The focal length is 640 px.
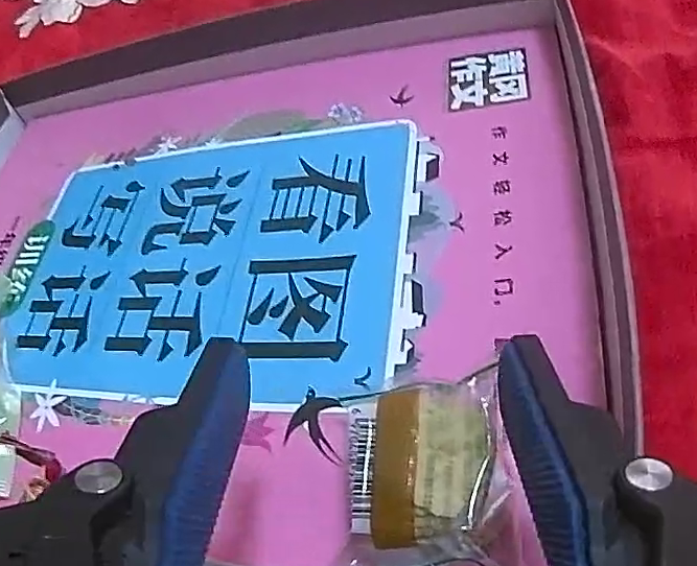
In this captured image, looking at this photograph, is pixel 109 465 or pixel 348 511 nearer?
pixel 109 465

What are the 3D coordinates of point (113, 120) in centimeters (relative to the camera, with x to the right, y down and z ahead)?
(-11.8, -7.8, 29.7)

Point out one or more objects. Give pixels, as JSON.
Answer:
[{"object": "clear-wrapped round cake", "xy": [426, 457]}]

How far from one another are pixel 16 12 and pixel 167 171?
307 millimetres

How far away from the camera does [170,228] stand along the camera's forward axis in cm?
23.8

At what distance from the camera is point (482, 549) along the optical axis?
0.431 ft

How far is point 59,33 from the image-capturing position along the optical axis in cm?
37.7

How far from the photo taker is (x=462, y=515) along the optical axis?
125 millimetres

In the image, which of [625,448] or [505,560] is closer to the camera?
[625,448]

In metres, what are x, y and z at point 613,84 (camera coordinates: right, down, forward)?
(0.094, -0.069, 0.205)

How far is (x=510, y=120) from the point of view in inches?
8.47

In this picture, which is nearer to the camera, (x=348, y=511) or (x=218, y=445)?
(x=218, y=445)

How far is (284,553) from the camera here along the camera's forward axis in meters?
0.156

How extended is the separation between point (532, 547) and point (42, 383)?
173 millimetres

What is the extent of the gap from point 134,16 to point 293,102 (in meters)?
0.171

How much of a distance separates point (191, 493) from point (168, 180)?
0.191 meters

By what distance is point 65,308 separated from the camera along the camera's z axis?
232 millimetres

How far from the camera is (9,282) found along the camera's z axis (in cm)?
25.3
